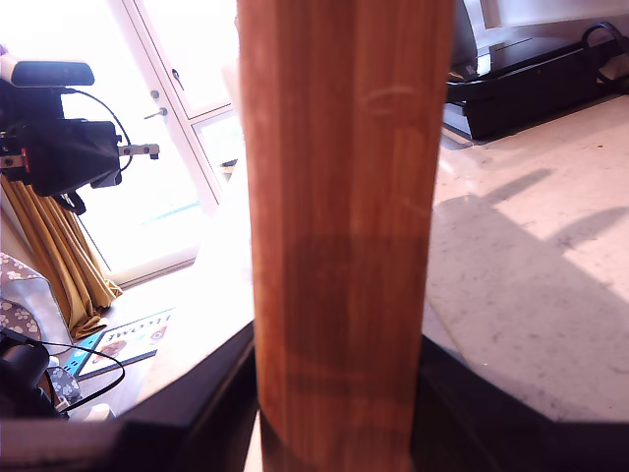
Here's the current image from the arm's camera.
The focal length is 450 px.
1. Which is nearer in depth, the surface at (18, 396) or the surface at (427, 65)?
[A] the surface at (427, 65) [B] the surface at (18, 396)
A
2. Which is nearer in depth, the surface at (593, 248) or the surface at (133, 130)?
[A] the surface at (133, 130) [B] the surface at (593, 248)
B
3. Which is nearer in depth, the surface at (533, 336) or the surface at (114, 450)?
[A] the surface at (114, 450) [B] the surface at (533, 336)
A
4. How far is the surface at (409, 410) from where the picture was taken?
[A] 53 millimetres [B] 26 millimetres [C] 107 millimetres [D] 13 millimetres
C
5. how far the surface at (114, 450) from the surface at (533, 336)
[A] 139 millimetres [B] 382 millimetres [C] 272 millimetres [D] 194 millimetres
C
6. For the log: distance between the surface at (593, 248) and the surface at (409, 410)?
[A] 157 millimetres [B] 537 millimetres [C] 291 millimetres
C
